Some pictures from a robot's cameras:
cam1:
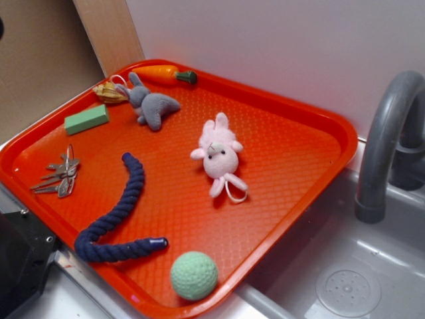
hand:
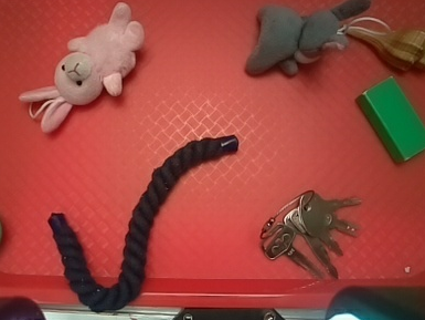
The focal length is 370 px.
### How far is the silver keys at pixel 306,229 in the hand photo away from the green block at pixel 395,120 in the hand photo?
11.1 centimetres.

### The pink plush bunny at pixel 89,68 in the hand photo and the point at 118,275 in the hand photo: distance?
15.9 centimetres.

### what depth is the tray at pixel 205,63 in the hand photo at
30.7 centimetres.

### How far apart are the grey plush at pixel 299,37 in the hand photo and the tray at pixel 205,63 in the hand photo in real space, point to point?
7.5 centimetres.

